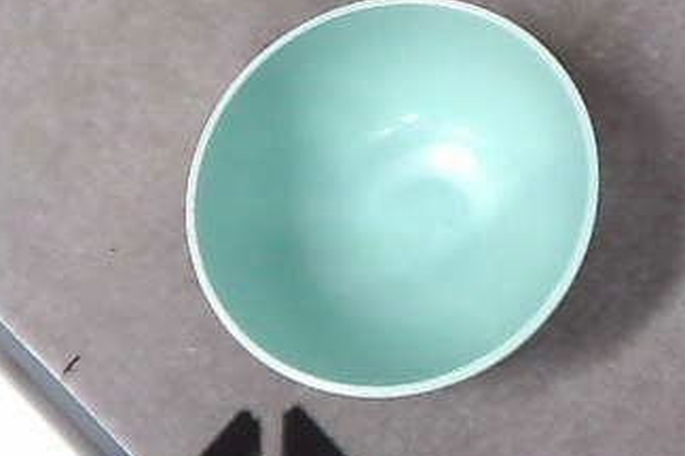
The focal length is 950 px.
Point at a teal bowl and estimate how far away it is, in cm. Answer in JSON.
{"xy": [394, 195], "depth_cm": 32.4}
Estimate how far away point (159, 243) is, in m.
0.355
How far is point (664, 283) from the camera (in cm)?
28.9
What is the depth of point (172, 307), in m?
0.345
